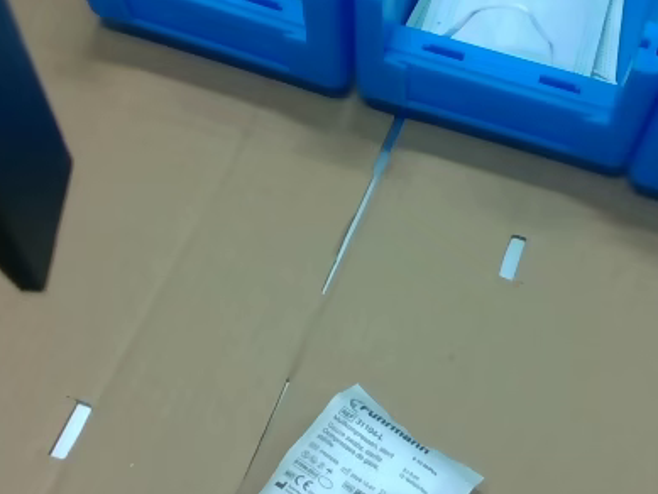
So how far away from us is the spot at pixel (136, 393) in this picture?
47.7 centimeters.
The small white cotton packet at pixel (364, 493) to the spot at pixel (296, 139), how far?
21.2 centimeters.
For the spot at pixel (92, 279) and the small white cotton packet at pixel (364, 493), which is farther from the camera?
The spot at pixel (92, 279).
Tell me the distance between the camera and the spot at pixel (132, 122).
56.4 centimeters.
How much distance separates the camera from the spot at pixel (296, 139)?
56.1 centimeters.
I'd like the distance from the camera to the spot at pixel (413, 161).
55.6 centimeters.
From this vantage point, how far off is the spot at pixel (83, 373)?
48.2 centimeters.
